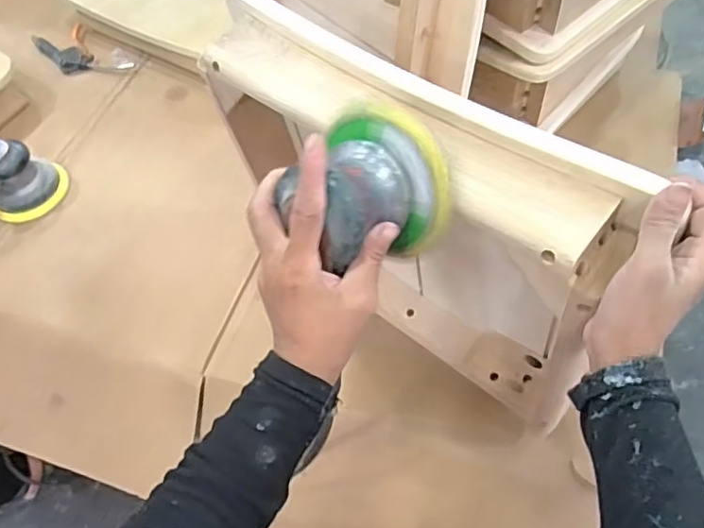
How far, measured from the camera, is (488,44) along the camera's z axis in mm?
683

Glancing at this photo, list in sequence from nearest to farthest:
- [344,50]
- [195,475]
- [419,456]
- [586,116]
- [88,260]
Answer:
[195,475], [344,50], [419,456], [88,260], [586,116]

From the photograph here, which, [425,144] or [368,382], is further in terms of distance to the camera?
[368,382]

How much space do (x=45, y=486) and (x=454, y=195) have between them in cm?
136.9

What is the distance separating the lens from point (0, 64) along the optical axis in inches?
39.84

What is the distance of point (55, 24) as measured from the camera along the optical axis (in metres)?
1.148

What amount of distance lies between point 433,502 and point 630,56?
0.827m

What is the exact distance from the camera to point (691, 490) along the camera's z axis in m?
0.315

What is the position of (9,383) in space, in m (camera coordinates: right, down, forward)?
(-0.475, 0.166, 0.836)

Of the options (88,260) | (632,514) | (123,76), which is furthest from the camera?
(123,76)

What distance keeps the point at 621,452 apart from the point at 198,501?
0.812 feet

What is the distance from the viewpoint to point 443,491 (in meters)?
0.676

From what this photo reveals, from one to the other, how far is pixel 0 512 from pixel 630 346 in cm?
148.9

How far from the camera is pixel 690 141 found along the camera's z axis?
2.930 ft

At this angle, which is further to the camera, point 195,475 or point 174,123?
point 174,123

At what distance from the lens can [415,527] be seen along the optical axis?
0.685m

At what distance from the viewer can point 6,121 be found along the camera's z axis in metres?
1.024

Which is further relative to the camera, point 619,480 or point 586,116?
point 586,116

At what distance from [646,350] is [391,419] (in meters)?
0.410

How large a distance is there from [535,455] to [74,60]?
1.020 m

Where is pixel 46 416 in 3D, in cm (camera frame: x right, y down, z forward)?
(-42.5, 21.3, 83.5)

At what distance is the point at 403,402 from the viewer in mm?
700

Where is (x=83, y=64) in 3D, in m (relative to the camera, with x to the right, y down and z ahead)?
(-0.484, -0.360, 1.089)
